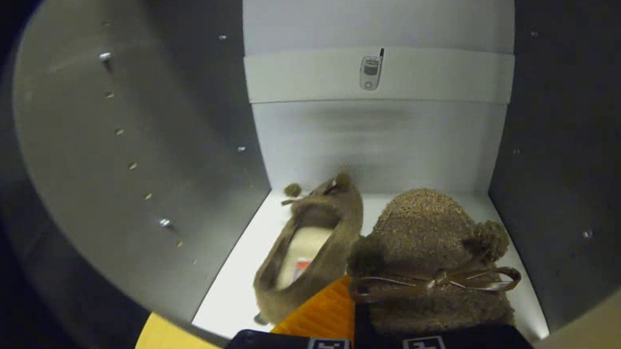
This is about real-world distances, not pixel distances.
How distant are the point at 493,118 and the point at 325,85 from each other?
22.5 cm

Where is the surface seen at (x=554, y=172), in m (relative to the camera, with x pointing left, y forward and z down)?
(-0.217, 0.162, 0.002)

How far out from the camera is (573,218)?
0.425ft

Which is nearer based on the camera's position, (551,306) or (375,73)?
(551,306)

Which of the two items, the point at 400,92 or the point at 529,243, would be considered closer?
the point at 529,243

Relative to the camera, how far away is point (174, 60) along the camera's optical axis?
8.12 inches

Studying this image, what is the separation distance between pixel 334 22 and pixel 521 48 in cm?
22.5

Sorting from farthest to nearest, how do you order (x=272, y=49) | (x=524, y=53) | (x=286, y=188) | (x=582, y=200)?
1. (x=286, y=188)
2. (x=272, y=49)
3. (x=524, y=53)
4. (x=582, y=200)

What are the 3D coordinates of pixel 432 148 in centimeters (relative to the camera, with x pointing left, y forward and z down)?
(-16.2, 32.2, -4.0)

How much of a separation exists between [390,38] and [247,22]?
0.619 ft

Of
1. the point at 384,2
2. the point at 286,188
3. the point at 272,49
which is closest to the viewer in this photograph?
the point at 384,2

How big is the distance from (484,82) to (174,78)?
344mm

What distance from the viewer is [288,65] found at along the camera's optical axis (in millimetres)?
309

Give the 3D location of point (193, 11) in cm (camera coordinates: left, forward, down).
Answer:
(13.9, 20.5, -18.5)

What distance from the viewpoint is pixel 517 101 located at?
227mm

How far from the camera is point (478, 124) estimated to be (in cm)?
28.2

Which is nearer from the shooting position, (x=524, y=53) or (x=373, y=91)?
(x=524, y=53)

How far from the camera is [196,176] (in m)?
0.260

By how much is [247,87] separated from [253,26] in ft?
0.312

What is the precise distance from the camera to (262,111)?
357mm

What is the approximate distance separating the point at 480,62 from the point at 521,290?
30.9 cm

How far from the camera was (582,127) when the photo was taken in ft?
0.376

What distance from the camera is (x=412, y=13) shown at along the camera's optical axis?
0.752 feet
